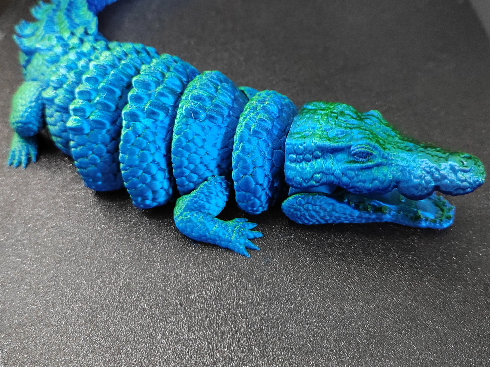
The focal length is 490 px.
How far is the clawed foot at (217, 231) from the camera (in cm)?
15.9
